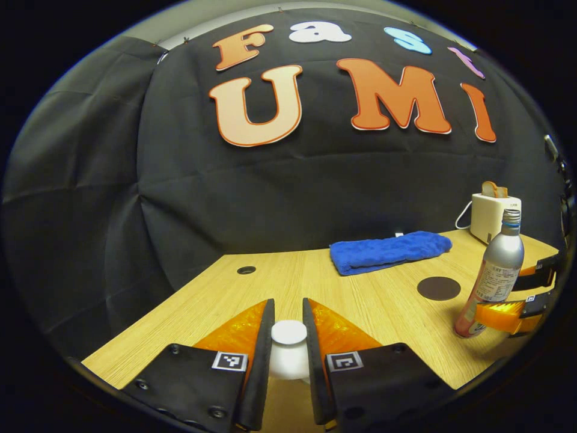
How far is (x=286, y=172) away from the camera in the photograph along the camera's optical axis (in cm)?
55.7

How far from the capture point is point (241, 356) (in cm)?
6.0

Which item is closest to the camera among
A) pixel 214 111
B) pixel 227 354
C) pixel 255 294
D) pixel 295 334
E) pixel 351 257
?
pixel 227 354

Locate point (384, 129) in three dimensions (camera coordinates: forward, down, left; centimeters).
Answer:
(46.2, -29.2, -28.5)

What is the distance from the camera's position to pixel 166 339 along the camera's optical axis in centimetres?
20.9

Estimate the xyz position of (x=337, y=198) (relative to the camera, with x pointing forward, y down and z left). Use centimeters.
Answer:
(55.9, -6.2, -14.6)

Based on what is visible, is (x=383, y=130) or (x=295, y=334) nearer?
(x=295, y=334)

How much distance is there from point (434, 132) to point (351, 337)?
2.190ft

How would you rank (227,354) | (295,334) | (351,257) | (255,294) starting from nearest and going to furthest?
(227,354) → (295,334) → (255,294) → (351,257)

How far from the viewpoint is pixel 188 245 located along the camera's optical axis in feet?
2.075

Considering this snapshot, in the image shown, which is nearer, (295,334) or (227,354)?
(227,354)

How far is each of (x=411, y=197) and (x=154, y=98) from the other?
1014mm

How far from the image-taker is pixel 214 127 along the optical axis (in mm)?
529

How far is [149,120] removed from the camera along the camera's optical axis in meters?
0.494

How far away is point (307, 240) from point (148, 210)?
1.929 ft

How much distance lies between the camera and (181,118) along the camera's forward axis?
51.3 cm

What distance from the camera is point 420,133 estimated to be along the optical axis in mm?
441

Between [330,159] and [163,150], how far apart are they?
567mm

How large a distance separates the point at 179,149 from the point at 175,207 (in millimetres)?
229

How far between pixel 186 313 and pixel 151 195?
0.495m

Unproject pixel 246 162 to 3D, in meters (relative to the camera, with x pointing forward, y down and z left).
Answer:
(0.559, -0.188, 0.129)

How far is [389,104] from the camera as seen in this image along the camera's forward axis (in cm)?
42.3
